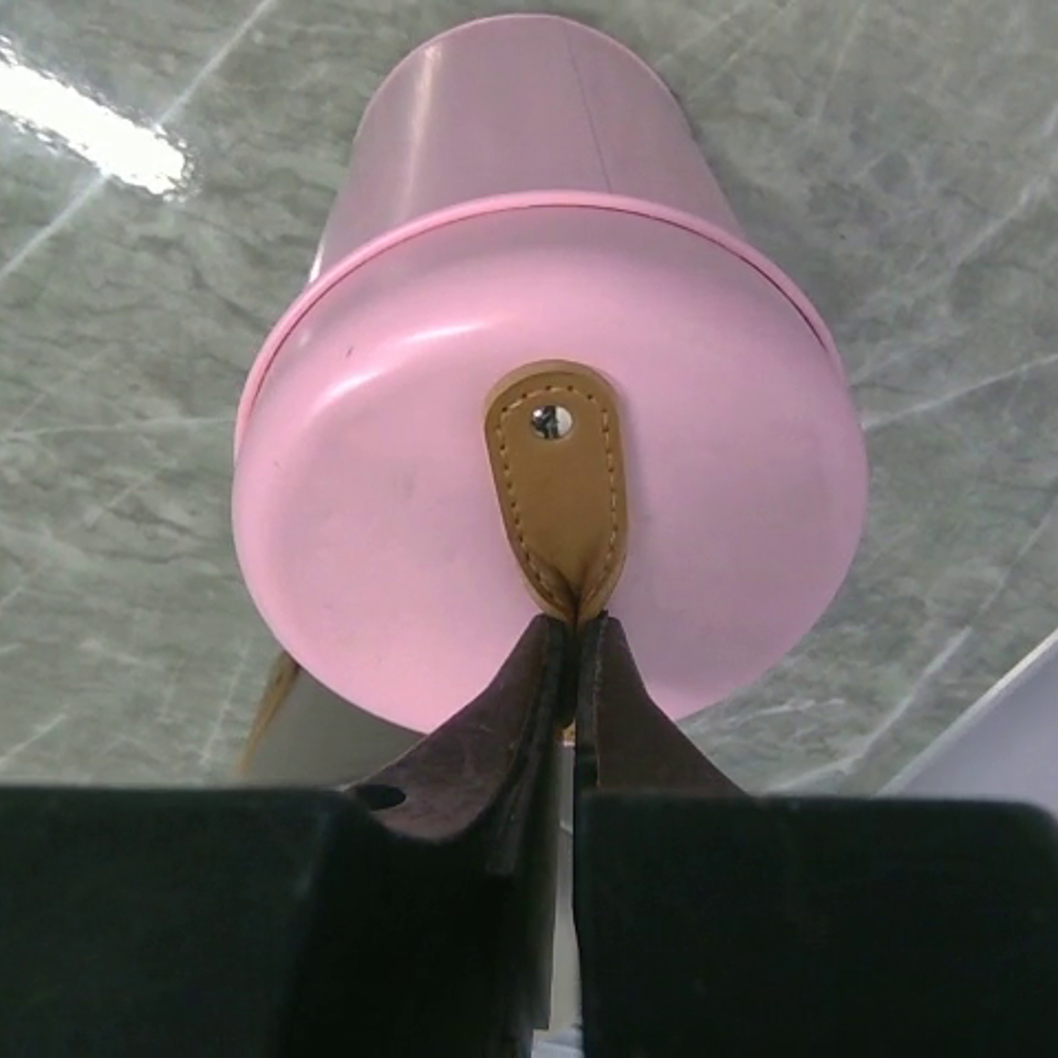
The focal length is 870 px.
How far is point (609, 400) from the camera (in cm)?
12.3
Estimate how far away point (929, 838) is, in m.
0.03
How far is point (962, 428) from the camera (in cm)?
33.3
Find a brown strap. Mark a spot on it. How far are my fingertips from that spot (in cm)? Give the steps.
Where the fingertips would meet: at (576, 632), depth ≈ 14.9 cm
Brown strap: at (554, 419), depth ≈ 12.5 cm
Forward = object depth - fingertip depth = 12.5 - 14.9 = -2.4 cm
Right of the fingertips ≈ -0.2 cm
Down from the fingertips ≈ -3.3 cm
Total distance = √(forward² + right² + down²) = √((-2.4)² + (-0.2)² + (-3.3)²) = 4.1 cm
